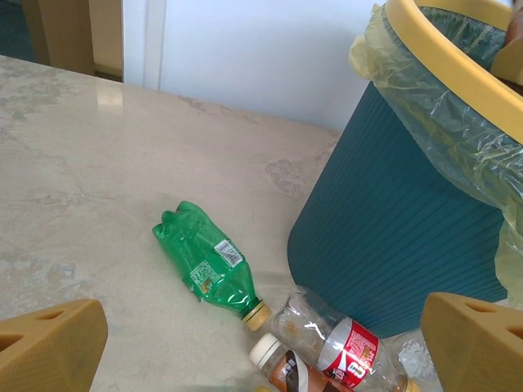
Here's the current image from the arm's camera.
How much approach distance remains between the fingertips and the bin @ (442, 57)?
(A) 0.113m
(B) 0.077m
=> (A) 0.113m
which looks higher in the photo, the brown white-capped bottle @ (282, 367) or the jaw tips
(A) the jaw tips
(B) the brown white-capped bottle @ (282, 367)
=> (A) the jaw tips
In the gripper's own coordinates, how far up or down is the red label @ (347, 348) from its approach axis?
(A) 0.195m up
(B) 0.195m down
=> (B) 0.195m down
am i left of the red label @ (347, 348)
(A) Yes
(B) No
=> (A) Yes
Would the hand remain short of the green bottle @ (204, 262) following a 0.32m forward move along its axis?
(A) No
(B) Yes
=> (A) No
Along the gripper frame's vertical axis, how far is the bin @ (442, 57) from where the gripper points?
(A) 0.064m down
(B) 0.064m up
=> (B) 0.064m up
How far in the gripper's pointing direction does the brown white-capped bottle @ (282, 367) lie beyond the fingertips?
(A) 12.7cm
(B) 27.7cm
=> (A) 12.7cm
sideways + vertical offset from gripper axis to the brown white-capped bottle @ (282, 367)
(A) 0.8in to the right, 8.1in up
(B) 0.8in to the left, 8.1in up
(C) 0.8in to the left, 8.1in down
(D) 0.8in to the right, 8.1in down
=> (D) 0.8in to the right, 8.1in down
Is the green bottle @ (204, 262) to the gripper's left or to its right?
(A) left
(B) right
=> (A) left
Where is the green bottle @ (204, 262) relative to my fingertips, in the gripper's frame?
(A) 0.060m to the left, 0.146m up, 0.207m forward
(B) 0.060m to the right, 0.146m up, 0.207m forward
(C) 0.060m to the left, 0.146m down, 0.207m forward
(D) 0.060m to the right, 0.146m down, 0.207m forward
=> (C) 0.060m to the left, 0.146m down, 0.207m forward
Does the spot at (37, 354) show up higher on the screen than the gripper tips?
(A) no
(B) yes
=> (A) no
